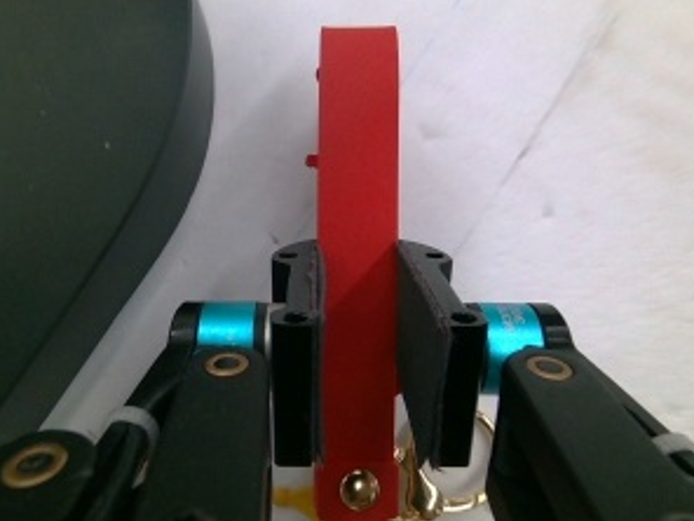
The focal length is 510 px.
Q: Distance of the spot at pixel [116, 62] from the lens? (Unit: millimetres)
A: Approximately 129 mm
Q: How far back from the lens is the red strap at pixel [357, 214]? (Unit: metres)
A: Approximately 0.086 m
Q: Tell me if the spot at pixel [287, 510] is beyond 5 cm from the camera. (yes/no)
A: Yes
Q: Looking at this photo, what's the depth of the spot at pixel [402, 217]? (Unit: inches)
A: Approximately 5.2 in
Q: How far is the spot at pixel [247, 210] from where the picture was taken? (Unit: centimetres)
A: Approximately 13.0 cm
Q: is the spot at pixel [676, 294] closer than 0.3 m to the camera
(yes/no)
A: Yes
